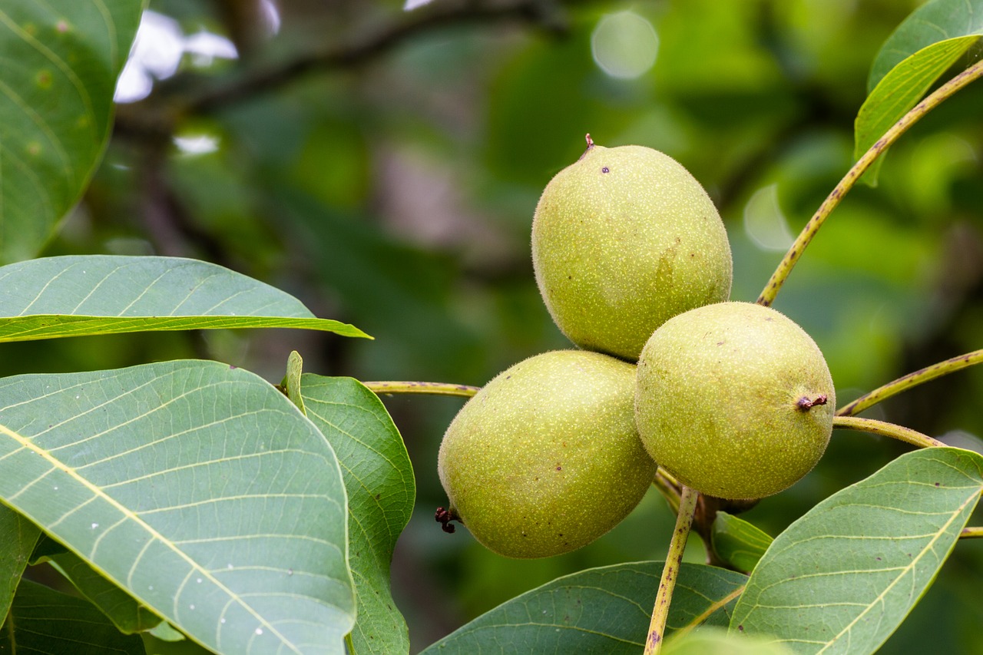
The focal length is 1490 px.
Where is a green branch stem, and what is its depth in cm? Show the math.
Position in the image: (671, 570)
Endpoints: (650, 653), (691, 490)
Apparent size = √((691 − 650)² + (653 − 490)²) = 168 px
Actual size ≈ 3.7 cm
Distance = focal length × actual size / apparent size = 1490 × 3.7 / 168 = 32.8 cm
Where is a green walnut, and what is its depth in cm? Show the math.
Position in the image: (627, 247)
Endpoints: (596, 349), (656, 150)
Apparent size = √((656 − 596)² + (349 − 150)²) = 208 px
Actual size ≈ 5.0 cm
Distance = focal length × actual size / apparent size = 1490 × 5.0 / 208 = 35.8 cm
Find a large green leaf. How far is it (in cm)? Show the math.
Position in the image: (597, 612)
Endpoints: (424, 653), (745, 580)
Apparent size = √((745 − 424)² + (653 − 580)²) = 329 px
Actual size ≈ 7.6 cm
Distance = focal length × actual size / apparent size = 1490 × 7.6 / 329 = 34.4 cm
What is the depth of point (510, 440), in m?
0.34
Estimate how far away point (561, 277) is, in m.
0.36
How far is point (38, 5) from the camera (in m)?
0.43
